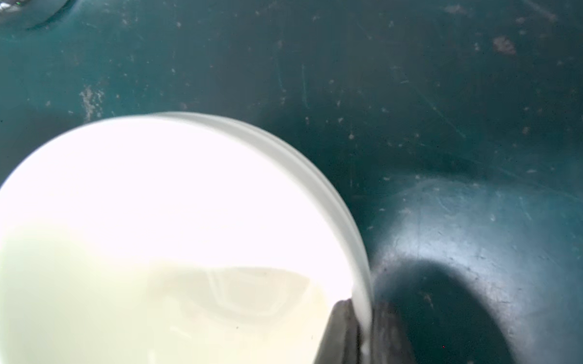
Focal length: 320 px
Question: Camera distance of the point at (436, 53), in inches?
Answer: 4.3 in

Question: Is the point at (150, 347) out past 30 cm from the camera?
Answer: no

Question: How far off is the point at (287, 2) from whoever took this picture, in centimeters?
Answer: 12.8 cm

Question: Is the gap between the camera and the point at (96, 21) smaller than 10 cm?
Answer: no

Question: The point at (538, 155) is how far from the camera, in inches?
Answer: 4.0 in

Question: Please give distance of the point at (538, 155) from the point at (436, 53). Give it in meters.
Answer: 0.050 m

